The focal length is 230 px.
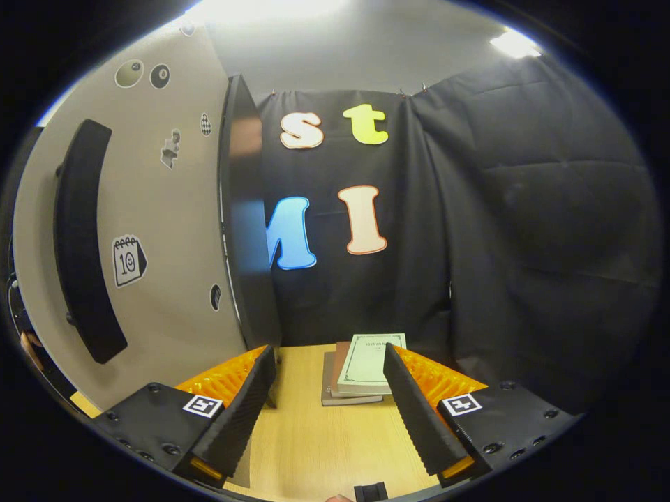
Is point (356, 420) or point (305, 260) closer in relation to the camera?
point (356, 420)

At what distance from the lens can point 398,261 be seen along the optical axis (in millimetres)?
830

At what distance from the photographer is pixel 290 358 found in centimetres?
67.3

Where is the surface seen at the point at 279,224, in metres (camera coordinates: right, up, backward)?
(-0.202, 0.109, -0.782)

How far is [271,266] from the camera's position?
77.9cm

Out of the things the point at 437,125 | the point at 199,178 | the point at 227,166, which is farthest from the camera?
the point at 437,125

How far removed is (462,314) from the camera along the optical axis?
0.669 metres

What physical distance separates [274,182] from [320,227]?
0.877 ft

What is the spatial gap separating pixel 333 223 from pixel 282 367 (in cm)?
60.7

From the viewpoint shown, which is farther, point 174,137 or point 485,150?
point 485,150

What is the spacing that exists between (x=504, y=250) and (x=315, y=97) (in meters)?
1.057

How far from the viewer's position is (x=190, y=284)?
226 mm

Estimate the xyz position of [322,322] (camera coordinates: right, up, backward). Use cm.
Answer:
(-4.9, -31.4, -81.1)

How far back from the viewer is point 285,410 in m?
0.416

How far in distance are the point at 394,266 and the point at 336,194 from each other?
382 millimetres

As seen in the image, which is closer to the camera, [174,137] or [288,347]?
[174,137]

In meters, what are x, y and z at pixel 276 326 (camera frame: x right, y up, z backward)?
(-0.178, -0.264, -0.624)

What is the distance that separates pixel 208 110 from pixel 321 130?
2.138ft

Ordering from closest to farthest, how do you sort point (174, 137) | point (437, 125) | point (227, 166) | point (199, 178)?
point (174, 137) → point (199, 178) → point (227, 166) → point (437, 125)

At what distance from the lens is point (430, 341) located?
79.5 centimetres

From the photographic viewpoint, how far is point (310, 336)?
80.6 cm

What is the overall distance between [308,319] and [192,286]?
63.1 cm

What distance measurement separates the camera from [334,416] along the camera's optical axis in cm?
39.5
